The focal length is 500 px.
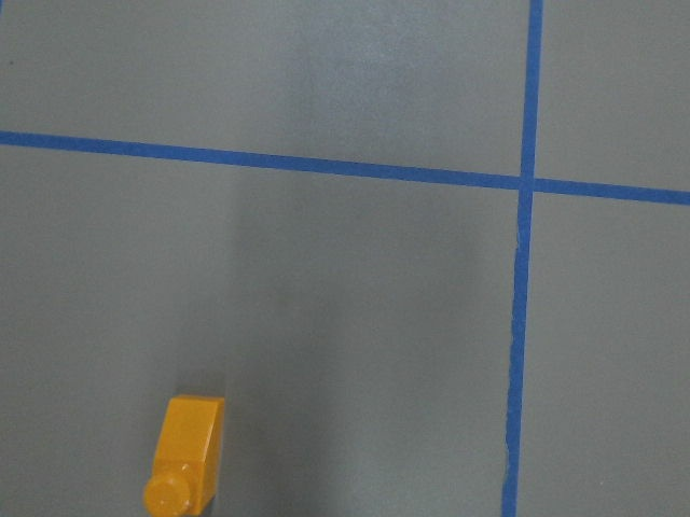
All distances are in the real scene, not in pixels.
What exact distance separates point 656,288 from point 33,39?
483 mm

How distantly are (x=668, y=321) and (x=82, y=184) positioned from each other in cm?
42.3

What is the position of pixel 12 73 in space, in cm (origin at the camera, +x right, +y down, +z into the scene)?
(-24.4, -13.4, 36.2)

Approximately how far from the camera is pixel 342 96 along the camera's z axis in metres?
0.363

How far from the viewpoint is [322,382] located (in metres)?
0.338

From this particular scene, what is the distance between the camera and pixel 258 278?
34.6cm

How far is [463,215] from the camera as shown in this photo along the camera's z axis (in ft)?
1.160

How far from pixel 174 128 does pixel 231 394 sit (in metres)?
0.192

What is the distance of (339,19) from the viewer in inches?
14.57

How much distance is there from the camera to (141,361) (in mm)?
338

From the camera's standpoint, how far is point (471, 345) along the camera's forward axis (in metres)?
0.343

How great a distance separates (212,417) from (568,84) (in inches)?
13.40

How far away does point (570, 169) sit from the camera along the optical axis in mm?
359

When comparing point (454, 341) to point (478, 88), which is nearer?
point (454, 341)

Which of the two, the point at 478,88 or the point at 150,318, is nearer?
the point at 150,318

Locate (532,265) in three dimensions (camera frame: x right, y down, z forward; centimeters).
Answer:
(13.0, 0.6, 35.0)

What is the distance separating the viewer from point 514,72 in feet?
1.203

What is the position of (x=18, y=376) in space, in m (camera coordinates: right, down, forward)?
(-0.221, 0.081, 0.336)

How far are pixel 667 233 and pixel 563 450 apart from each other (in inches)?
6.70

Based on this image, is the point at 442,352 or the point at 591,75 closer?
the point at 442,352

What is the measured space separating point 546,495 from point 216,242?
0.923ft
